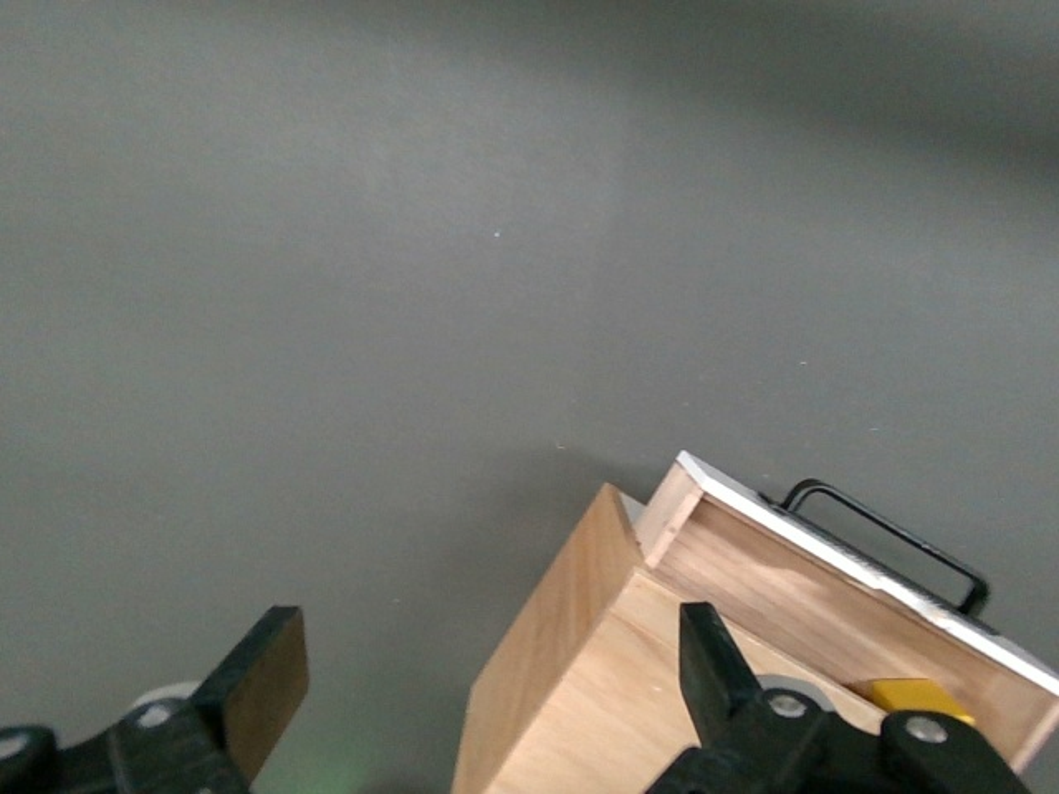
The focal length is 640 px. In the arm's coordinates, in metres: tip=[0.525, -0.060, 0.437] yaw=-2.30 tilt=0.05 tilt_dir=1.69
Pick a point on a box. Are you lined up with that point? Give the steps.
Box: at (596, 664)
Spot straight below the gripper: (541, 409)
Error right in the picture ≈ 0.040 m
Error up in the picture ≈ -0.141 m
Picture right, in the arm's axes = (cos(yaw), sin(yaw)) = (cos(-2.30), sin(-2.30)) = (-0.666, -0.746)
Picture up, in the arm's axes = (-sin(yaw), cos(yaw)) = (0.746, -0.666)
Move = error right * picture right + error up * picture up = 0.040 * (-0.666, -0.746) + (-0.141) * (0.746, -0.666) = (-0.132, 0.064) m
New position = tip + move = (0.525, -0.060) + (-0.132, 0.064) = (0.393, 0.004) m
Length of the move = sqrt((-0.132)^2 + 0.064^2) = 0.147 m
Lined up (within 0.02 m)? 0.147 >= 0.02, so no
